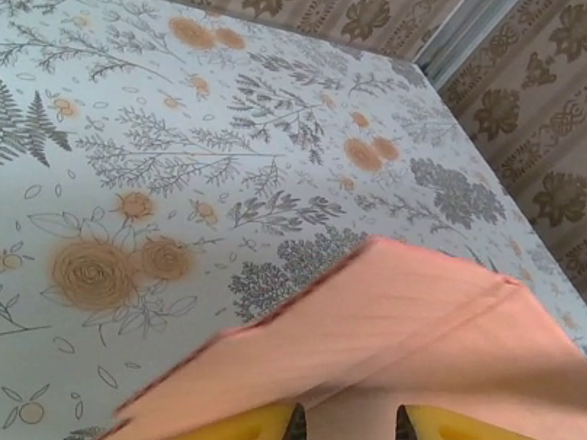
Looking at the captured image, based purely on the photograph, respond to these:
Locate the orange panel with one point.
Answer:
(423, 324)

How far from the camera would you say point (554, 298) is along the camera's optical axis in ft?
1.761

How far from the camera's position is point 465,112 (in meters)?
0.757

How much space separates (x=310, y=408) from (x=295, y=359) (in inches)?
0.68

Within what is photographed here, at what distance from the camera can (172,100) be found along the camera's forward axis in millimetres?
423

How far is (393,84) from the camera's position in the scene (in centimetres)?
64.6

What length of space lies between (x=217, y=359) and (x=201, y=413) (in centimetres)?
1.0

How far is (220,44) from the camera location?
50.5 cm

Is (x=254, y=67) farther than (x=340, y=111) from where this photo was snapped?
No

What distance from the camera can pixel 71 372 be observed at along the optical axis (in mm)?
265

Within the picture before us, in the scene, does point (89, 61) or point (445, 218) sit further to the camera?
point (445, 218)

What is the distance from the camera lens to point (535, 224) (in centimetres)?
67.7

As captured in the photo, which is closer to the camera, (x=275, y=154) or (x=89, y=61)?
(x=89, y=61)

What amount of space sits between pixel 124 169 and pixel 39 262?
88mm

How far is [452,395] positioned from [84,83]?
353 millimetres

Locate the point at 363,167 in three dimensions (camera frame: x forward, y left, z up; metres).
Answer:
(0.502, -0.063, 0.047)

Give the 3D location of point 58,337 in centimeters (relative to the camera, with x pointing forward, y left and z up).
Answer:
(27.2, 10.9, -5.5)

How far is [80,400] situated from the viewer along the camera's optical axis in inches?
10.19
